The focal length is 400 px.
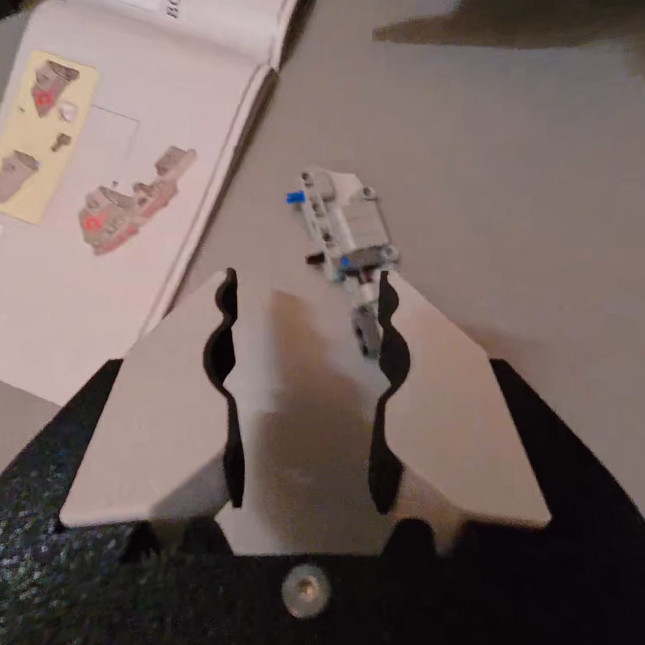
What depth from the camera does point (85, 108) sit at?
19.7 cm

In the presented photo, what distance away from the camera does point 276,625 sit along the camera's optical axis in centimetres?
4.7

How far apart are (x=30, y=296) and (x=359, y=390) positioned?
16.6 cm

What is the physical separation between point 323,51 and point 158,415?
213mm

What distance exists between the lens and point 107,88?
0.646ft

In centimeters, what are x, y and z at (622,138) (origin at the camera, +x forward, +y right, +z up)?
(20.3, 14.9, 9.2)

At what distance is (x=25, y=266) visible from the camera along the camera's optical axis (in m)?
0.19

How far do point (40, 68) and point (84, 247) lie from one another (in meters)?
0.10

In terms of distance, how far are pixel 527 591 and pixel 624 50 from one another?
26.8 cm

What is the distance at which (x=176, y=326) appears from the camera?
0.10 metres

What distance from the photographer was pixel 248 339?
19.0 centimetres

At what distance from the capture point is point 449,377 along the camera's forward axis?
0.294ft

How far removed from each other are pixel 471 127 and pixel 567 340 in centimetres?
11.5

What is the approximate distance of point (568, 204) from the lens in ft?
0.65

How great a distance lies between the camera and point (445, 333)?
103mm

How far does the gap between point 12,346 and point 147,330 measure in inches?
2.58

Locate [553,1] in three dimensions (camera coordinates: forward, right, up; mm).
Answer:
(215, 123, 172)

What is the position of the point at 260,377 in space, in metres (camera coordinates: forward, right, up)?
(0.187, -0.029, -0.026)
